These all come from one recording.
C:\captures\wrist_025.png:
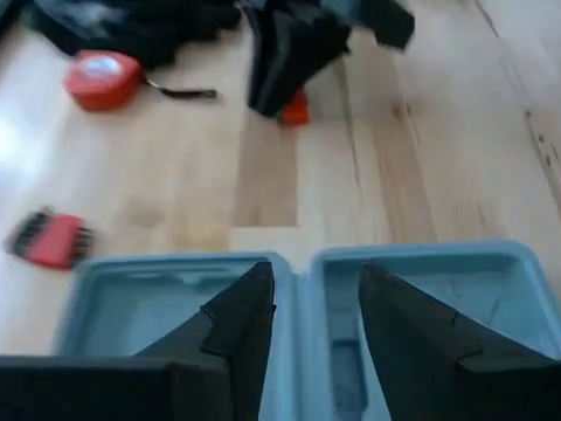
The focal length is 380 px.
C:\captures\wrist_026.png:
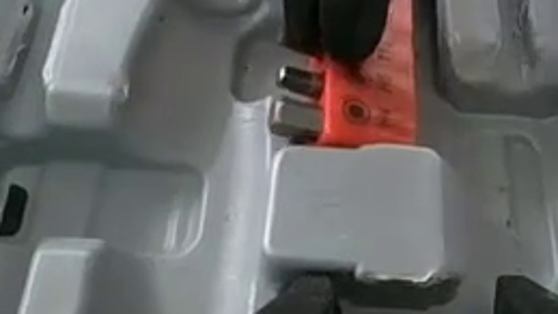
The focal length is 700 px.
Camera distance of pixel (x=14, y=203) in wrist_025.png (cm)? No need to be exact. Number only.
28

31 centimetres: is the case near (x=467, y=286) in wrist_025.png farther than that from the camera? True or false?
False

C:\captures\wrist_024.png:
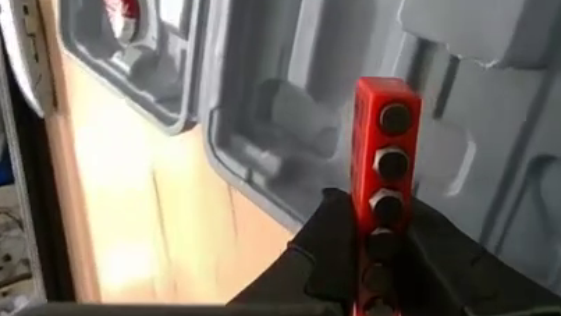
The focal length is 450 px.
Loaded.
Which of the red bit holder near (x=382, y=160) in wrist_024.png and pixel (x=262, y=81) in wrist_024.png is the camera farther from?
pixel (x=262, y=81) in wrist_024.png

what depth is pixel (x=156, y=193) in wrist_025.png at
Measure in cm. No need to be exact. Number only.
27

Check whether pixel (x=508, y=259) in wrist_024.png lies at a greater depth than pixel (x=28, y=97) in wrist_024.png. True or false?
False

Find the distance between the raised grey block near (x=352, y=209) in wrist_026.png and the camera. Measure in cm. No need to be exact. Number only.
11

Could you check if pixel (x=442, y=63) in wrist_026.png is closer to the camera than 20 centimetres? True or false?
True

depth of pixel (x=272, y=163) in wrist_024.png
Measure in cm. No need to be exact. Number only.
15

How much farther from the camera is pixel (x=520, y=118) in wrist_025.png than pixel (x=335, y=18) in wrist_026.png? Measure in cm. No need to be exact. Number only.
16

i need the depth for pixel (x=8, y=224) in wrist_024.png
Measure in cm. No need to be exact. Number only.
256

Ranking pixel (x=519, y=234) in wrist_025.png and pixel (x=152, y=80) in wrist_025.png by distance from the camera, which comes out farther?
pixel (x=152, y=80) in wrist_025.png

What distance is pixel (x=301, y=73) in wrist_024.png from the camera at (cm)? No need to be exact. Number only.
14

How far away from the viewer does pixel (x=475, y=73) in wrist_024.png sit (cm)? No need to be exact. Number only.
10

